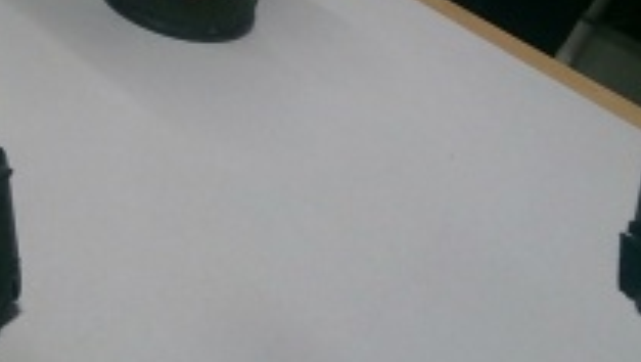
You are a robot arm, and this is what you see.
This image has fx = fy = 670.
How far does pixel (127, 338) lie from the point of view of this shot? I need it in millimeters. Answer: 181 millimetres.
Distance from camera: which is greater, pixel (489, 62) or pixel (124, 121)? Answer: Pixel (489, 62).
What's the range from the camera to pixel (578, 228)? I need it in millimeters. Answer: 308 millimetres.
How far off is pixel (44, 115) from whoever took this picture? I need it in millimeters. Answer: 239 millimetres.
Which one is less deep in the scene, pixel (124, 99) or pixel (41, 200)? Answer: Pixel (41, 200).
